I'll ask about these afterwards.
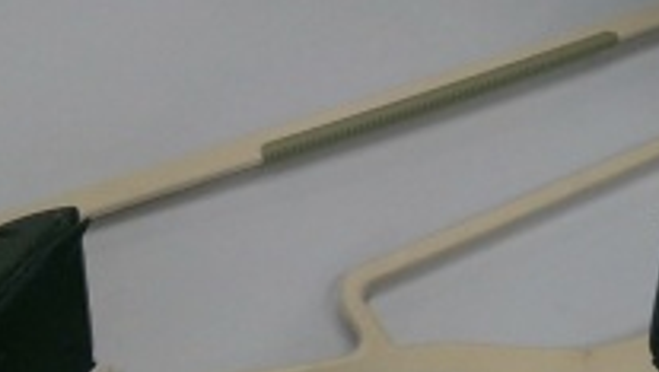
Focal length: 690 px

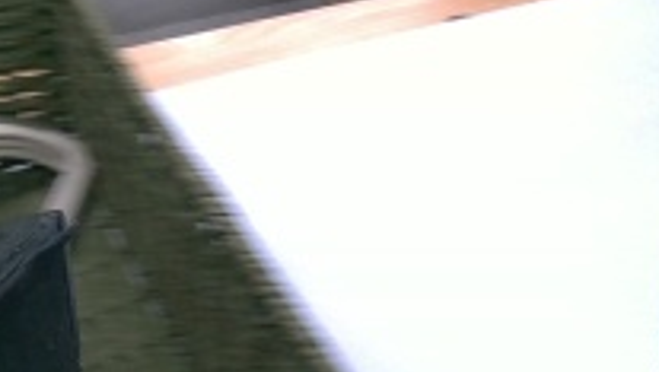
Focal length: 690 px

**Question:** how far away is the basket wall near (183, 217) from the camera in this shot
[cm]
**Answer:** 23.4 cm.

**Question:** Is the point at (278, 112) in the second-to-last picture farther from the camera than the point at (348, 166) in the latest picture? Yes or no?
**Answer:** No.

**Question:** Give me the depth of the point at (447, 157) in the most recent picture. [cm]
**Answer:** 43.8 cm.

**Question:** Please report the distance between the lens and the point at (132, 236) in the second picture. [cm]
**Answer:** 31.9 cm.

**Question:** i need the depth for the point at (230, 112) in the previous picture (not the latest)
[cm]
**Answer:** 23.5 cm.

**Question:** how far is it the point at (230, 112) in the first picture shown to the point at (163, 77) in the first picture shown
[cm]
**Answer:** 3.0 cm.

